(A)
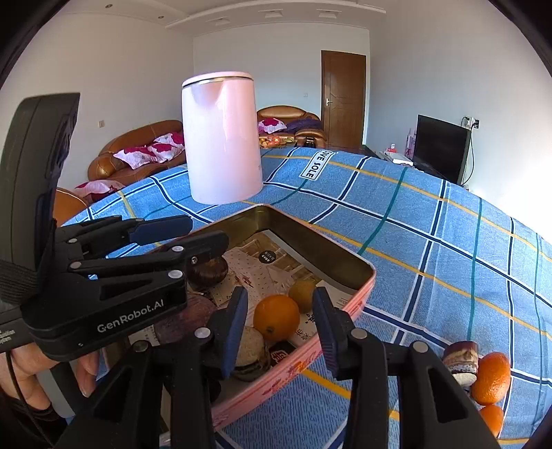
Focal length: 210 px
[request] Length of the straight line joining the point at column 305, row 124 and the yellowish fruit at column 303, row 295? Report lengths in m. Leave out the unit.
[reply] 3.47
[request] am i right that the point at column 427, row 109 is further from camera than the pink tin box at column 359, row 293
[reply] yep
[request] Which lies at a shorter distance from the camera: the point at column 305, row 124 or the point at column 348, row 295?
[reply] point at column 348, row 295
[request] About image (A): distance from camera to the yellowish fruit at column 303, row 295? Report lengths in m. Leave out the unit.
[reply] 0.16
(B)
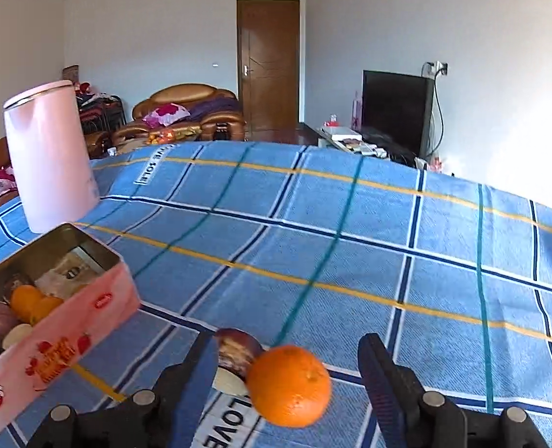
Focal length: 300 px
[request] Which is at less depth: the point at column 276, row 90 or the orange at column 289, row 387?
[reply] orange at column 289, row 387
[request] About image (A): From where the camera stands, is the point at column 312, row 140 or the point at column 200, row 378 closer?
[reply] point at column 200, row 378
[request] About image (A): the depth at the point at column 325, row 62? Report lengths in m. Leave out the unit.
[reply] 2.91
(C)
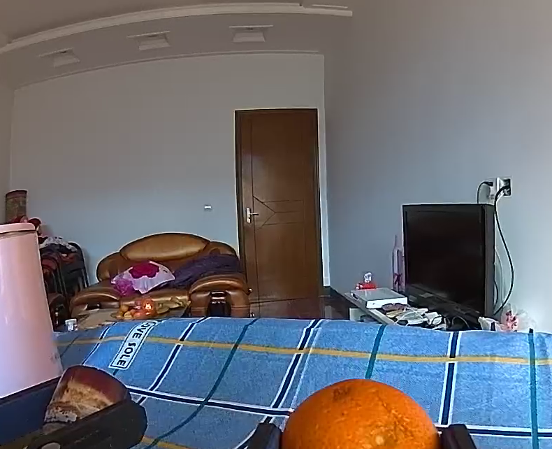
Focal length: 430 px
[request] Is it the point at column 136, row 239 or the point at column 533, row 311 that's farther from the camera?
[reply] point at column 136, row 239
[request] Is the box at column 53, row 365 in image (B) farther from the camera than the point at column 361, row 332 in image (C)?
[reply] nope
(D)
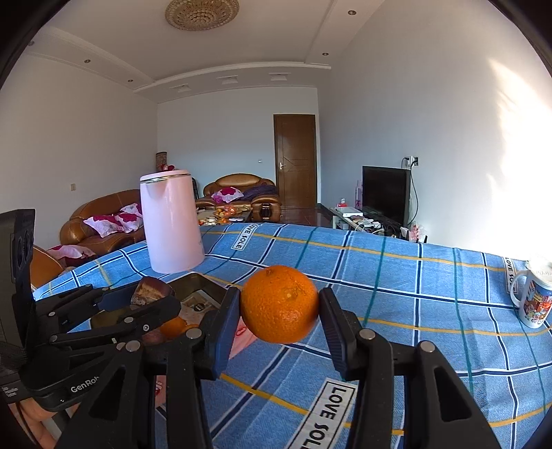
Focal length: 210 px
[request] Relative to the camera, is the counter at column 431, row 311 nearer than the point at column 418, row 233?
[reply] yep
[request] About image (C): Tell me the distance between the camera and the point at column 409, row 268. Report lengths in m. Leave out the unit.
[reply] 2.13
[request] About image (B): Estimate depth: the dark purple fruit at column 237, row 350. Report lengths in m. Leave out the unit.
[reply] 0.16
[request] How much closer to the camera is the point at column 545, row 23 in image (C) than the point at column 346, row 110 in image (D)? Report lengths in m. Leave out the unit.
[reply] 1.29
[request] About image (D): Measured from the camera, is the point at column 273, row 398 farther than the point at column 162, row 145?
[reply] nope
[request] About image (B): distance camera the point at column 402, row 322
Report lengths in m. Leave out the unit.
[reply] 0.21
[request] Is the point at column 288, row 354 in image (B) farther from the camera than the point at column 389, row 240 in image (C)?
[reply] nope
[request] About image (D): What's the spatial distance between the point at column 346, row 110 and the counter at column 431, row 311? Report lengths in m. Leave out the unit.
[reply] 3.07
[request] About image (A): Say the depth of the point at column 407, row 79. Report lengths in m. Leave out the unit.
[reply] 1.67
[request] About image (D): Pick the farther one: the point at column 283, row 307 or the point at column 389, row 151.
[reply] point at column 389, row 151
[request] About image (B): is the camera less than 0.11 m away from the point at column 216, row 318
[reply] nope
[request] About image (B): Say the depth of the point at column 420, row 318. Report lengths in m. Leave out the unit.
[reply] 0.21
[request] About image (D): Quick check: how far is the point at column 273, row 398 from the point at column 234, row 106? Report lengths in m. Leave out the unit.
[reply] 4.65
